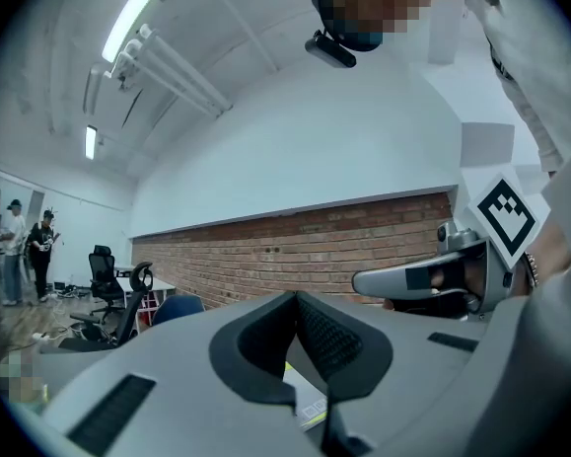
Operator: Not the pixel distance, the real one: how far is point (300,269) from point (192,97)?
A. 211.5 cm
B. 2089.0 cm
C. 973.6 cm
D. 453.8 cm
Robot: A.
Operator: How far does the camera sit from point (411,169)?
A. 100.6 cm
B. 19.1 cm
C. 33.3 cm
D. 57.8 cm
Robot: D.
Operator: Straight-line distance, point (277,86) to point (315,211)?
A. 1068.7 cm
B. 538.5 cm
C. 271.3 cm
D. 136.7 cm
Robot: D.
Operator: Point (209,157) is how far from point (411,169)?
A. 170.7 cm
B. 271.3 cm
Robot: A.
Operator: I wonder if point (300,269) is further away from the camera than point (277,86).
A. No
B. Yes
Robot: A.
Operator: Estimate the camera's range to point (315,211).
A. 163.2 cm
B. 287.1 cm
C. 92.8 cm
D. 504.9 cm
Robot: C.
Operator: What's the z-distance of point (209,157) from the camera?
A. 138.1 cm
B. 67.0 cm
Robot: A.
